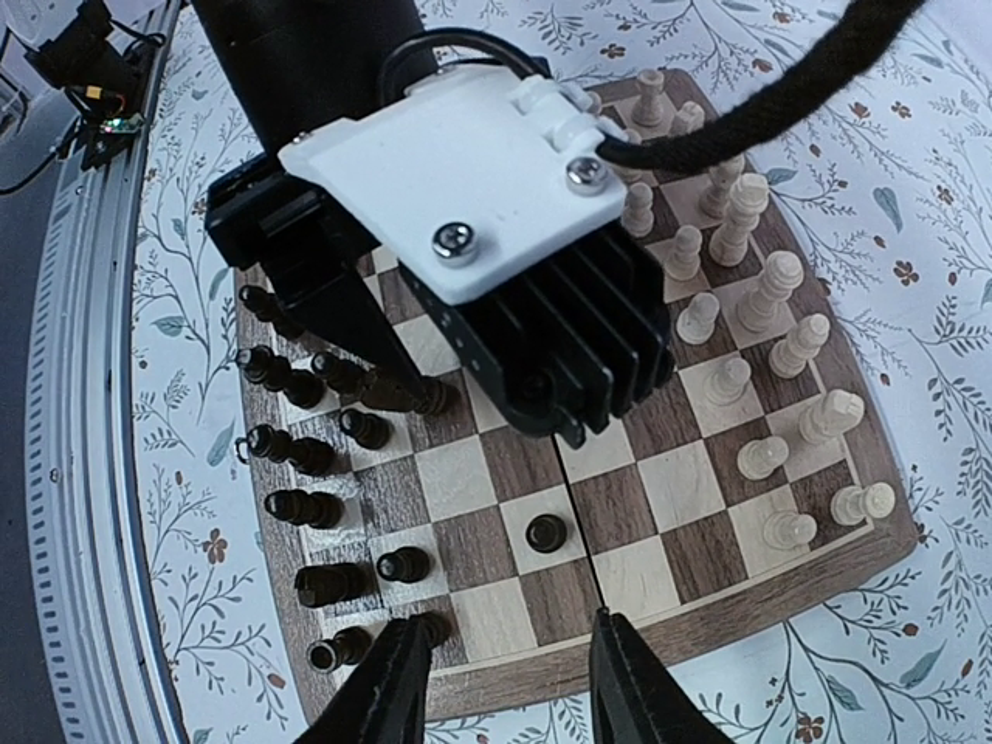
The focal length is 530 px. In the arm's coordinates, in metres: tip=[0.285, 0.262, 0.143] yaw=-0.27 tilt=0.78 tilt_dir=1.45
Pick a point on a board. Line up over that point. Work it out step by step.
Board: at (662, 549)
Going straight down, the gripper lands at: (546, 589)
Error right in the picture ≈ 0.047 m
Error up in the picture ≈ 0.013 m
Picture right, in the arm's axes = (cos(yaw), sin(yaw)) = (cos(-0.27), sin(-0.27)) = (0.964, -0.267)
Picture up, in the arm's axes = (-sin(yaw), cos(yaw)) = (0.267, 0.964)
Move = error right · picture right + error up · picture up = 0.047 · (0.964, -0.267) + 0.013 · (0.267, 0.964) = (0.049, 0.000) m
New position = tip + move = (0.285, 0.262) + (0.049, 0.000) = (0.334, 0.262) m
Length of the move = √(0.049² + 0.000²) = 0.049 m
Already lined up (within 0.02 m)? 0.049 ≥ 0.02, so no
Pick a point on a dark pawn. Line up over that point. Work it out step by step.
Dark pawn: at (408, 566)
Going straight down, the gripper lands at: (546, 589)
Error right in the picture ≈ -0.050 m
Error up in the picture ≈ 0.010 m
Picture right, in the arm's axes = (cos(yaw), sin(yaw)) = (cos(-0.27), sin(-0.27)) = (0.964, -0.267)
Picture up, in the arm's axes = (-sin(yaw), cos(yaw)) = (0.267, 0.964)
Move = error right · picture right + error up · picture up = -0.050 · (0.964, -0.267) + 0.010 · (0.267, 0.964) = (-0.046, 0.023) m
New position = tip + move = (0.285, 0.262) + (-0.046, 0.023) = (0.239, 0.285) m
Length of the move = √((-0.046)² + 0.023²) = 0.051 m
Already lined up (within 0.02 m)? 0.051 ≥ 0.02, so no
